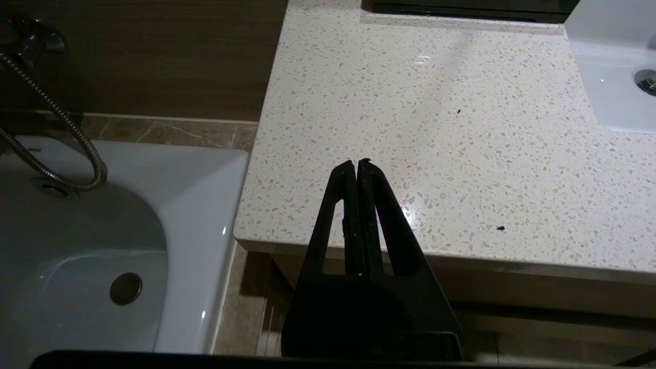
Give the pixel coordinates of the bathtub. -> (102, 246)
